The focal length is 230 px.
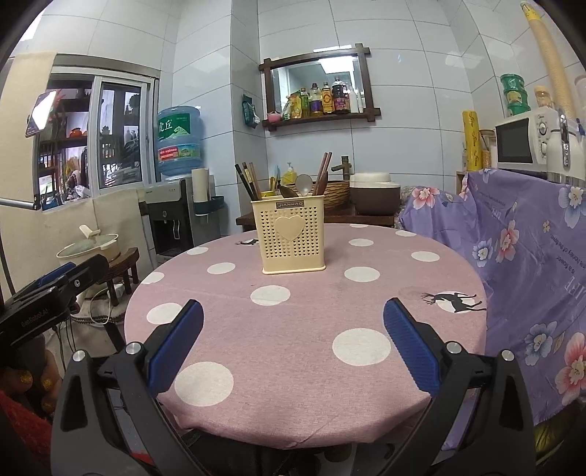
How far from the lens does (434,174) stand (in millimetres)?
1173

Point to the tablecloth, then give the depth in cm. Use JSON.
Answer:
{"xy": [303, 329], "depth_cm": 28.2}

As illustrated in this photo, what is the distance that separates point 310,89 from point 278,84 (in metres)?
0.252

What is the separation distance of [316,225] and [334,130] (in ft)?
3.624

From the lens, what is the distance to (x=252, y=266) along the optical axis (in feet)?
1.684

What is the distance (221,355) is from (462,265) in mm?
487

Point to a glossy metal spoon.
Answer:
[303,183]

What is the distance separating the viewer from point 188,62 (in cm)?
104.3

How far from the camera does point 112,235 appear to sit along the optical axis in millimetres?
681

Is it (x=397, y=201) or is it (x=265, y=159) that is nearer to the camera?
(x=397, y=201)

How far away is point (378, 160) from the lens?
4.175ft

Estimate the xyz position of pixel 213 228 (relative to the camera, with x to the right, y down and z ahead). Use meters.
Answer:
(-0.456, -0.046, 1.235)

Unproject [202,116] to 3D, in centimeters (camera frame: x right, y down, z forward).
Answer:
(-54.1, -71.5, 112.3)

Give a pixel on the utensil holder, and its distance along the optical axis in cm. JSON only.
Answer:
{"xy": [293, 236], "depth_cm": 44.0}

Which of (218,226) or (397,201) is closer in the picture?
(397,201)

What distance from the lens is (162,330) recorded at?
76 millimetres

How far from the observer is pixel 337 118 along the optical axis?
122.9 cm

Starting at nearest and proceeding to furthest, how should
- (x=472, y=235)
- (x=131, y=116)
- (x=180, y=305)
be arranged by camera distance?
1. (x=180, y=305)
2. (x=472, y=235)
3. (x=131, y=116)

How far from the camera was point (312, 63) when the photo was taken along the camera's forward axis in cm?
119.5

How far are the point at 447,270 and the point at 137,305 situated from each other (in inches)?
24.51
